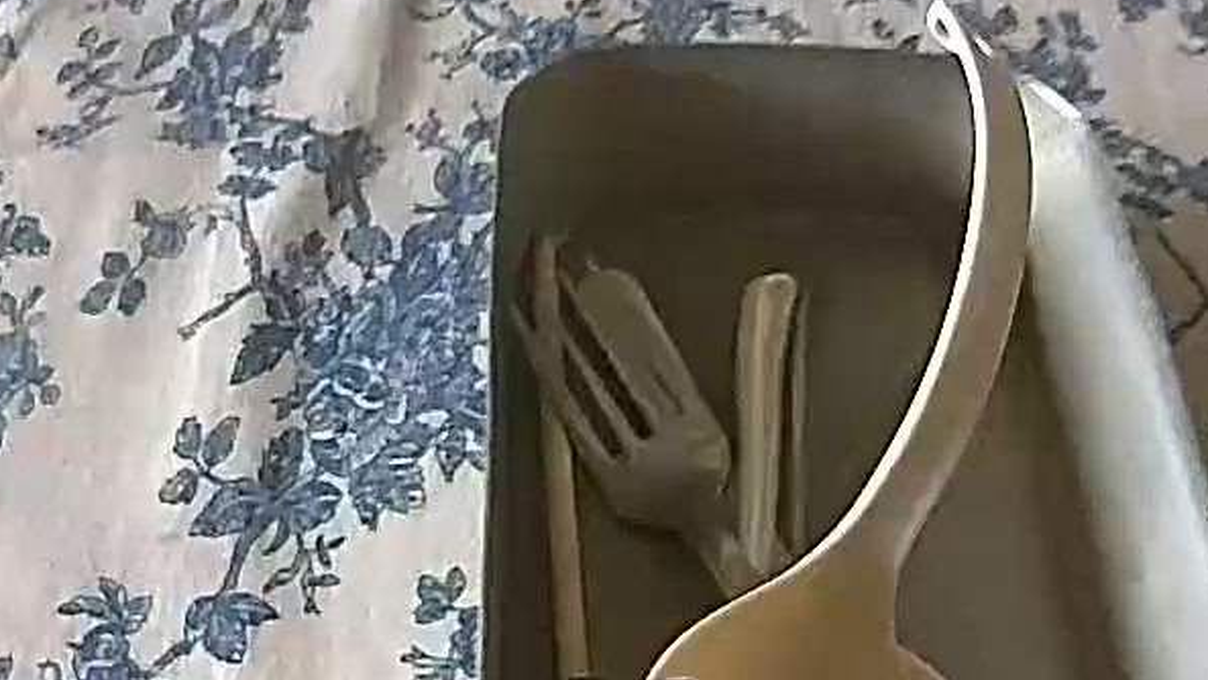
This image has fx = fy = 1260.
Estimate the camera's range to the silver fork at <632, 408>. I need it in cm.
26.0 centimeters
